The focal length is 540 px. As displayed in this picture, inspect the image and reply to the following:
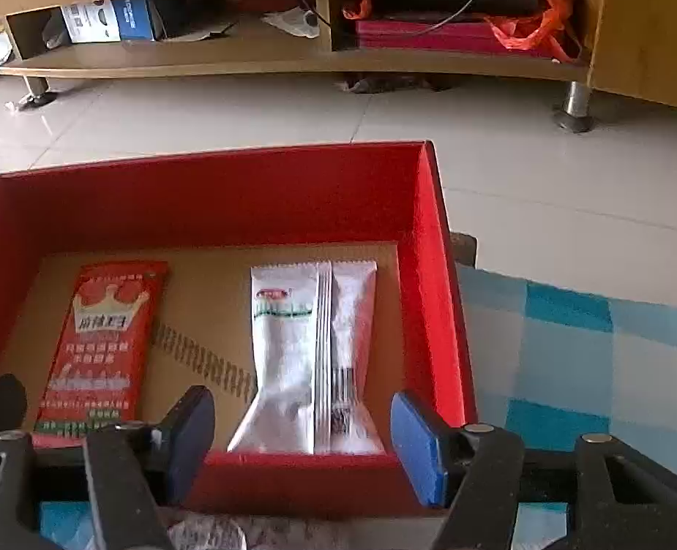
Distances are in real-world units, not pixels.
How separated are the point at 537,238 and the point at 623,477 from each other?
2.178 feet

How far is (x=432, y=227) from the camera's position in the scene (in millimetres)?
269

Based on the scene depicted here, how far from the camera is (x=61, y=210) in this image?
0.328 metres

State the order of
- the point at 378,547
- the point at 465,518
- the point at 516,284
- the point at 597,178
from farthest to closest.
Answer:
the point at 597,178 > the point at 516,284 > the point at 378,547 > the point at 465,518

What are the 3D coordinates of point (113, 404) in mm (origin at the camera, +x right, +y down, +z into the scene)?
(-114, 67, 257)

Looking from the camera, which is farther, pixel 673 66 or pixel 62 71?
pixel 62 71

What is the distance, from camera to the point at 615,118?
34.19 inches

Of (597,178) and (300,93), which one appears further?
(300,93)

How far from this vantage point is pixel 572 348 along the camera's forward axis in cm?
28.3

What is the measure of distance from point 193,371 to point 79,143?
84.0 centimetres

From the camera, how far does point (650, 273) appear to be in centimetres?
64.8

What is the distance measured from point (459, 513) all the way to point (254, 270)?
0.878 ft

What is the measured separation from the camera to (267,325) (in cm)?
27.7

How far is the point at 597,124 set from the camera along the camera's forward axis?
0.856 m

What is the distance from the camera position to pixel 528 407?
26.1 centimetres

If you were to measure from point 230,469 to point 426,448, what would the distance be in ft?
0.338

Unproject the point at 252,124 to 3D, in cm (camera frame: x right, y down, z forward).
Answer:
(-14.7, -26.1, 91.5)

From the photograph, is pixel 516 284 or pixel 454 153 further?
pixel 454 153

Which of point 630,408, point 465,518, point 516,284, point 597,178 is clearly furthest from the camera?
point 597,178

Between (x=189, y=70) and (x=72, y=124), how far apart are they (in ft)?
1.051

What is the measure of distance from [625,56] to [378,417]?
2.182ft

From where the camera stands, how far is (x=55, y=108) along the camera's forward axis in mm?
1051

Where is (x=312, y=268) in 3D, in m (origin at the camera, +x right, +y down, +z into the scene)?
(-0.015, -0.004, 0.321)
